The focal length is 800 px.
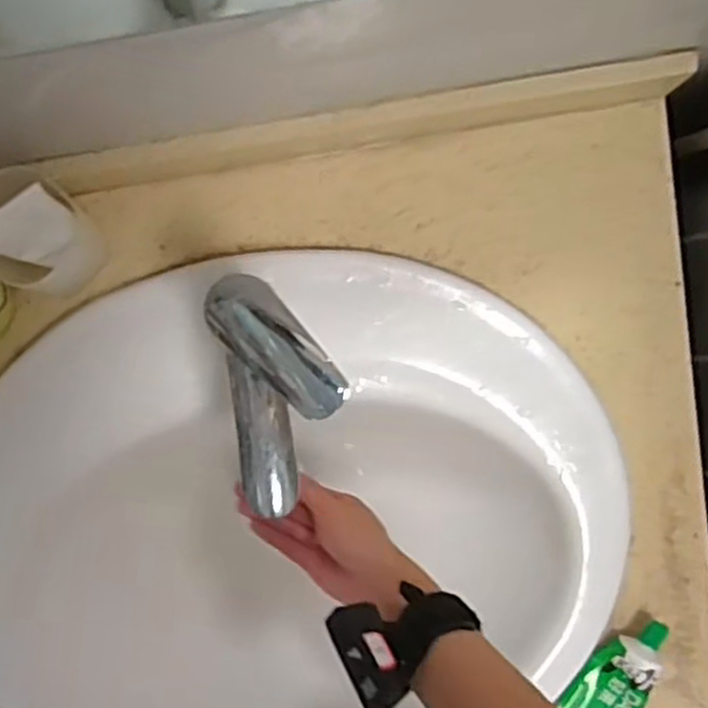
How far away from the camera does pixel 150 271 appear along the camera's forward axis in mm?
635

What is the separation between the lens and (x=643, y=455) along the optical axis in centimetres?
68.2

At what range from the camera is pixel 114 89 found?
0.66 metres

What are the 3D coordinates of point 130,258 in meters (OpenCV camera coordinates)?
(-0.181, -0.071, 0.632)

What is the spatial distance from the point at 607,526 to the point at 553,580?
62 millimetres

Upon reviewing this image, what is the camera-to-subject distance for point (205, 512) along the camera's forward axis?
719 millimetres

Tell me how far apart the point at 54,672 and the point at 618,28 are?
0.68 metres

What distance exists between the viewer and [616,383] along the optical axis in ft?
2.20

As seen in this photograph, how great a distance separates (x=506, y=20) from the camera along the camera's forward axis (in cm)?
68.9

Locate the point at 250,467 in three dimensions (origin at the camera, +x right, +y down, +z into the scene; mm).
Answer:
(-70, 76, 506)

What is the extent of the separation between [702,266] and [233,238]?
377 mm

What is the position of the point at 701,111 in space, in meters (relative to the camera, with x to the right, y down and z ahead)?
(0.260, -0.178, 0.676)

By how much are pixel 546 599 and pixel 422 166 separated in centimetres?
36.5

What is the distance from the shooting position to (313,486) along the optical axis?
61.5 cm

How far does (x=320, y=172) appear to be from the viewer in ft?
2.11

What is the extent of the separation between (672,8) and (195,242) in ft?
1.26

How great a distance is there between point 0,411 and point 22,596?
0.519 feet

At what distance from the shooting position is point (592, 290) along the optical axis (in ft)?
2.18
